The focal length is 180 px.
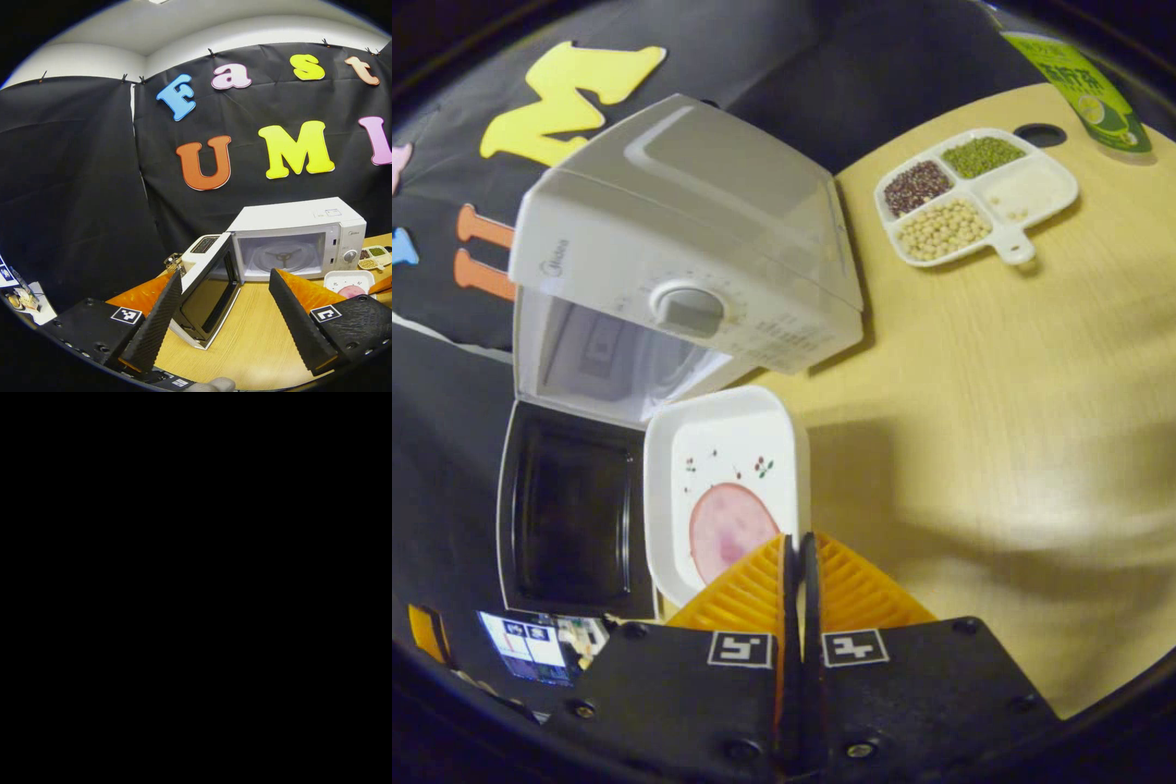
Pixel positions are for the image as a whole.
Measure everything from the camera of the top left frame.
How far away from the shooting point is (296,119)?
0.654 meters

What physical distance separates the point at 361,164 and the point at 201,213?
861mm

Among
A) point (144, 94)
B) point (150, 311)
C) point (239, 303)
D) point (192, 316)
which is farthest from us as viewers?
point (144, 94)

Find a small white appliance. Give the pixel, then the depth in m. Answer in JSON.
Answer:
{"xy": [204, 245], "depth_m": 0.581}

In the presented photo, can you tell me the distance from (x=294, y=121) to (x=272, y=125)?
0.359 feet

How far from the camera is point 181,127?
2.887 ft

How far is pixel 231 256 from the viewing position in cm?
46.6

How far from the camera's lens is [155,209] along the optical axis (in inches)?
39.26

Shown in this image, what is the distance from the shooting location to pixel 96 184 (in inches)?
31.92

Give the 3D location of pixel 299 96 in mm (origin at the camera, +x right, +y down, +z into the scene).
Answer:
(477, -577, 616)

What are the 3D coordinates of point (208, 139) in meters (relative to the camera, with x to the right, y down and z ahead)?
(0.056, -0.327, 0.838)

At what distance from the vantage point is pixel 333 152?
603mm

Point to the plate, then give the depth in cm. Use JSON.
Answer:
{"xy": [348, 280], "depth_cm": 28.7}

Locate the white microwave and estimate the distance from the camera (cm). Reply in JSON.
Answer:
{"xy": [296, 234], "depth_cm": 38.4}

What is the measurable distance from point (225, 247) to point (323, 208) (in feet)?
1.108

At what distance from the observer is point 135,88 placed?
0.959m

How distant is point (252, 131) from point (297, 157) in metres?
0.253

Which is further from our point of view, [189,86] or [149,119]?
[149,119]

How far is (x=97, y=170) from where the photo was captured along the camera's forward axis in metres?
0.816

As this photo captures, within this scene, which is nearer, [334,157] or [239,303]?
[239,303]
